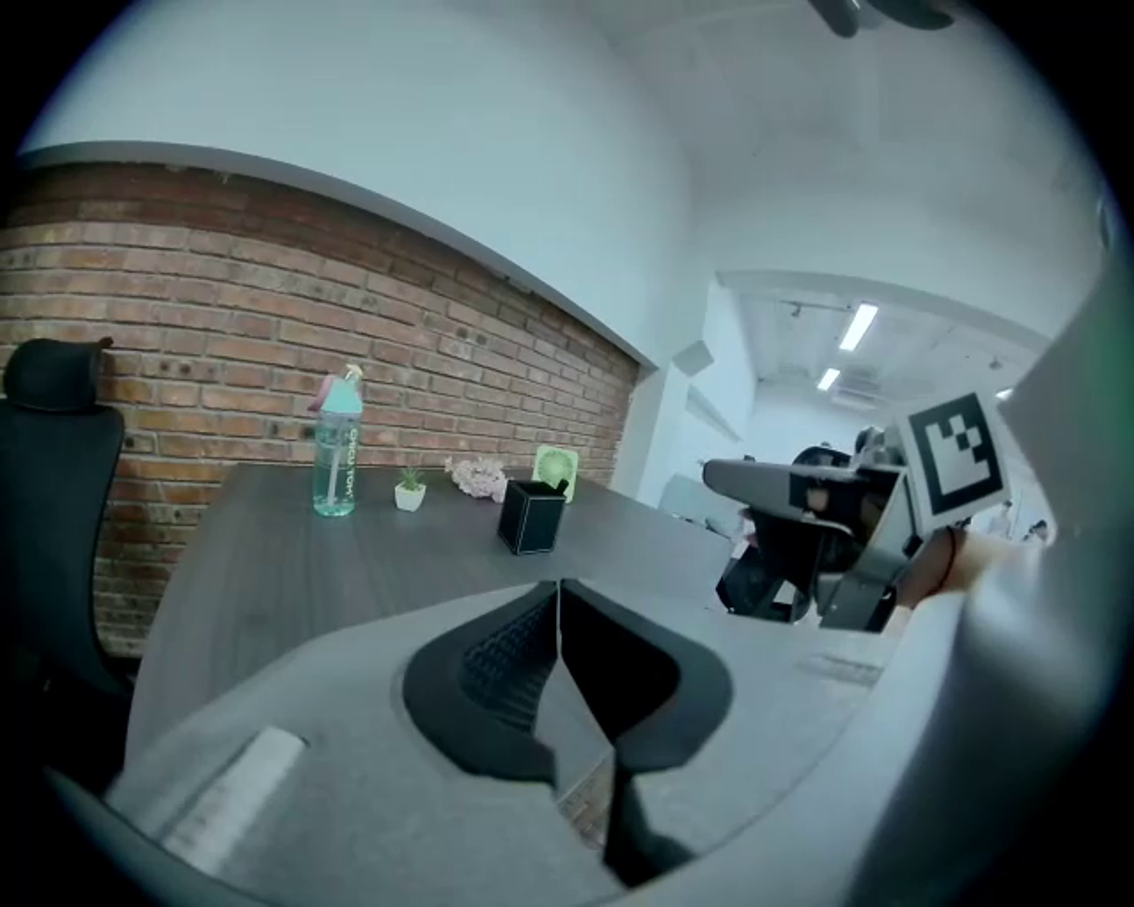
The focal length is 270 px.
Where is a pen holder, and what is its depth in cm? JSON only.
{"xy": [534, 505], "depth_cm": 46.9}
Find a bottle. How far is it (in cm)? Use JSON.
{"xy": [341, 408], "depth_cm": 37.8}
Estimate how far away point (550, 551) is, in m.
0.514
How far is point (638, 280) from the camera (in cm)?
115.8
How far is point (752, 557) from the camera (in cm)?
99.0
